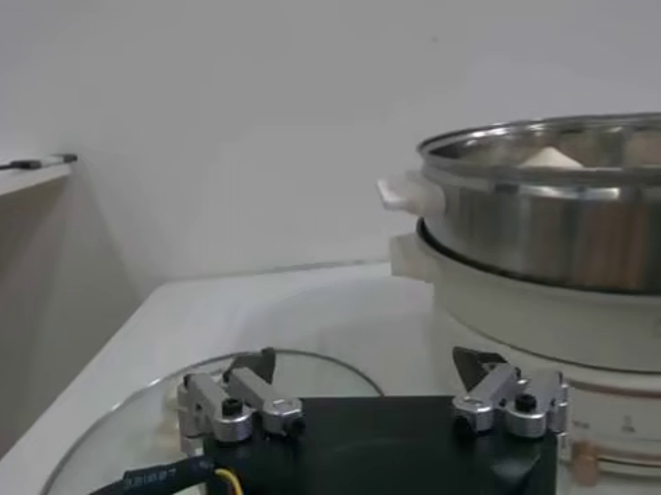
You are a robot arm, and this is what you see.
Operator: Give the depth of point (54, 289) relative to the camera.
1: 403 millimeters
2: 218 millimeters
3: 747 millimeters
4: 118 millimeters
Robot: 3
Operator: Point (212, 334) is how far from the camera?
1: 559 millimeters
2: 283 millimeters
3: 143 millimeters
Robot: 1
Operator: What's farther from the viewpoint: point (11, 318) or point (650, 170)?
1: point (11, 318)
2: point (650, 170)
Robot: 1
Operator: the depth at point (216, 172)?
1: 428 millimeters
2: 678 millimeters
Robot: 2
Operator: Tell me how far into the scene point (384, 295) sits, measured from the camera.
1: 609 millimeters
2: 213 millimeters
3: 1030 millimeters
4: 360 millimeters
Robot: 1
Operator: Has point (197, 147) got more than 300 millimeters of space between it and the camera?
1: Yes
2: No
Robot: 1
